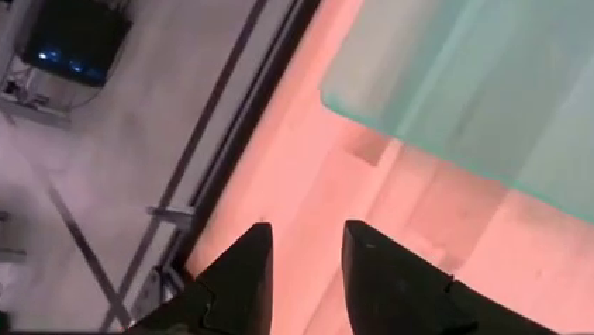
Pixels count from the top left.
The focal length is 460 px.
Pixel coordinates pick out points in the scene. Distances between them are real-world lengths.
Quick check: how far is the point at (194, 124) from the point at (460, 127)? Roughly 1.80 metres in a straight line.
Pick the farther one: the point at (45, 11) or the point at (349, 176). My answer is the point at (45, 11).
Could you tell me how far apart the point at (349, 176) and the point at (45, 11) really are? About 2.65 metres.
Estimate the real-world distance between the point at (49, 2) and the point at (192, 7). Roughly 0.86 metres in a straight line.
How far back from the lens is the point at (460, 127)? I'd estimate 0.33 metres.
Tell me if the point at (194, 124) is nearer to the camera than 4 metres. (yes/no) Yes.
what is distance of the point at (217, 293) to the camera Estimated at 0.07 metres.
From this vantage point, how far off is the point at (49, 2)? Looks like 2.42 metres.
